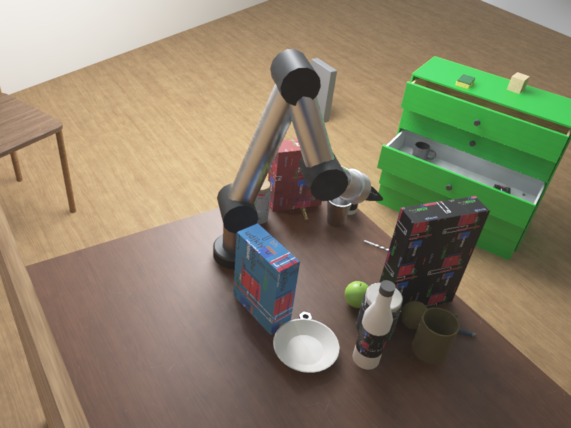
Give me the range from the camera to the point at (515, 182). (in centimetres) 252 cm.
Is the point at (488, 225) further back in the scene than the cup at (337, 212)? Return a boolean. True
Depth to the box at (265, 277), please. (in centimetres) 117 cm.
